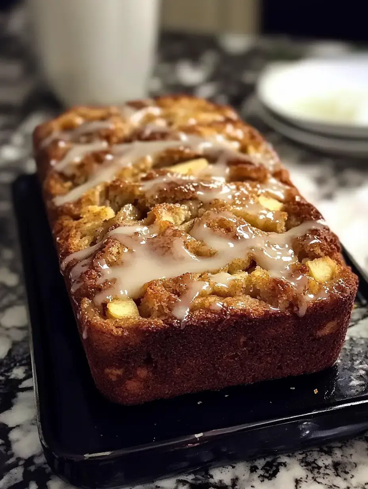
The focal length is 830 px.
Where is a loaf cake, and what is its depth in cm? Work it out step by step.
Pixel: (187, 249)
Edge pixels: (60, 117), (305, 371)
Size in pixels = sqrt((305 - 60)^2 + (371 - 117)^2) = 353 px
Physical size: about 16.5 cm
Depth = focal length * physical size / size in pixels = 830 * 16.5 / 353 = 38.8 cm
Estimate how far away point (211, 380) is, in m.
0.378
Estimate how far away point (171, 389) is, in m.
0.375
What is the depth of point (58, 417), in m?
0.365
